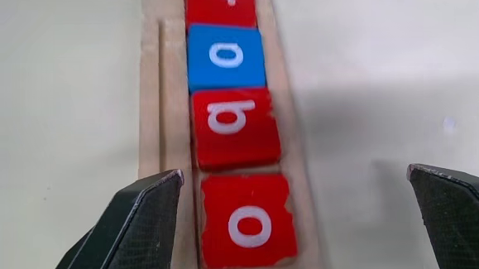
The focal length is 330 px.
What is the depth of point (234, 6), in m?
0.144
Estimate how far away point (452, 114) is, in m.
0.144
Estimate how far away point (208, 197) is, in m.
0.107
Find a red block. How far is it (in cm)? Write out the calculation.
Location: (249, 229)
Edge pixels: (247, 175), (250, 266)
Apparent size = √((250 − 247)² + (266 − 175)²) = 91 px
Actual size ≈ 3.0 cm
Distance from the camera = focal length × actual size ÷ apparent size = 330 × 3.0 ÷ 91 = 10.9 cm
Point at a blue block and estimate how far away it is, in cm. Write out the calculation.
Location: (225, 55)
Edge pixels: (188, 59), (262, 52)
Apparent size = √((262 − 188)² + (59 − 52)²) = 74 px
Actual size ≈ 3.1 cm
Distance from the camera = focal length × actual size ÷ apparent size = 330 × 3.1 ÷ 74 = 13.8 cm
